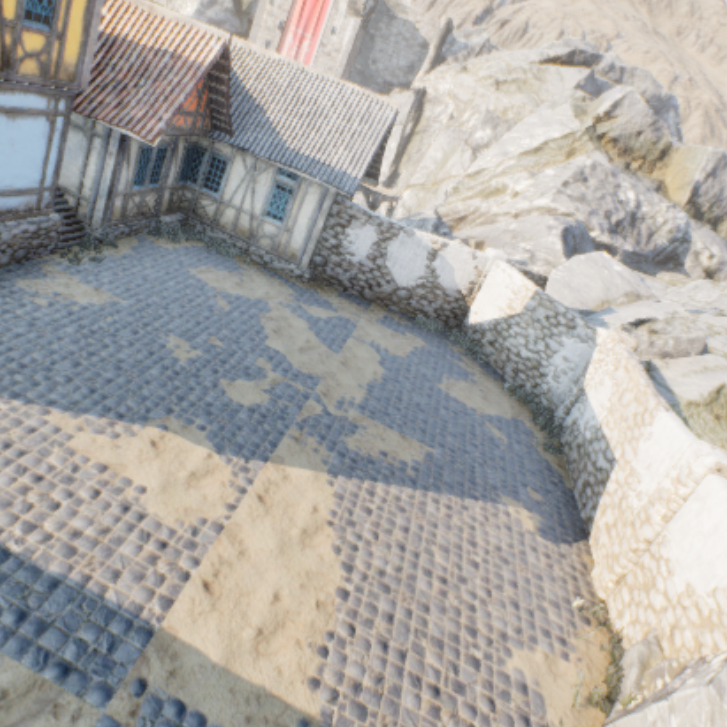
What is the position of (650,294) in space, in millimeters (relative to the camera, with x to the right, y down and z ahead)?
(10111, -2558, 21037)

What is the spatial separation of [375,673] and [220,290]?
11.2 meters

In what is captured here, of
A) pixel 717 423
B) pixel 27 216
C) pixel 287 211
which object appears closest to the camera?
pixel 27 216

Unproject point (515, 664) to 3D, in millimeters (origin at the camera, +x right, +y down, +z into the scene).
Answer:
(2115, 4244, 8575)

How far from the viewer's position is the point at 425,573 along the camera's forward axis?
9.38m

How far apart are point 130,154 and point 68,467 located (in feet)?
33.8

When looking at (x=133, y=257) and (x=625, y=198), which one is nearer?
(x=133, y=257)

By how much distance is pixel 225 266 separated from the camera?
58.2 ft

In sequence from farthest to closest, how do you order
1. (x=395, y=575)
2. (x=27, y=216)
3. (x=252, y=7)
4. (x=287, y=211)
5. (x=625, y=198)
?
(x=252, y=7) → (x=625, y=198) → (x=287, y=211) → (x=27, y=216) → (x=395, y=575)

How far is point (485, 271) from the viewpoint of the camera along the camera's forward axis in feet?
65.9

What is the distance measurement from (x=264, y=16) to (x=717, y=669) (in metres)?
53.3

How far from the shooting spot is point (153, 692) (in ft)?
19.8

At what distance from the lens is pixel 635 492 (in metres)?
11.4

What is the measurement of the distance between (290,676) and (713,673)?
4.94 metres

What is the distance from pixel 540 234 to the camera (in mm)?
25267

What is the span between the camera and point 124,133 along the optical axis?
1364 centimetres

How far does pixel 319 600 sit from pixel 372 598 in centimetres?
87

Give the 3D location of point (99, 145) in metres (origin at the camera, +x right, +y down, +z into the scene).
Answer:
(-7.09, -5.86, 14.27)

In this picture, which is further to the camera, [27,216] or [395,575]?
[27,216]

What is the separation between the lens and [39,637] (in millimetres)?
5960

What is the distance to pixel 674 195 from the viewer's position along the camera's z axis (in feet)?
115

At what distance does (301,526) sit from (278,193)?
12.7 metres
